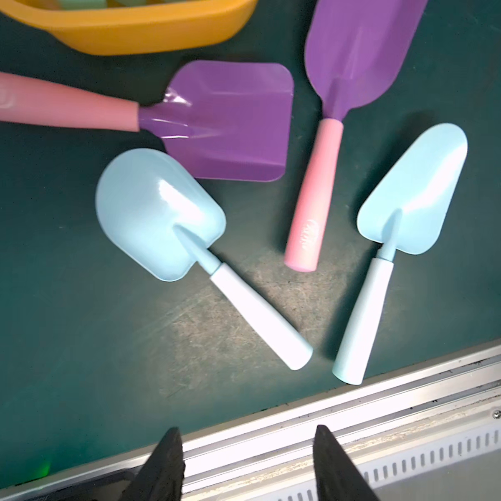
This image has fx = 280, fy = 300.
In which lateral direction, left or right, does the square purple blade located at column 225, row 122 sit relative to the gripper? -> left
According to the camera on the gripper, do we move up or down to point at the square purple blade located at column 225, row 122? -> up
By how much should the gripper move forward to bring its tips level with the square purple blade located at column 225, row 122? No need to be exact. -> 15 cm
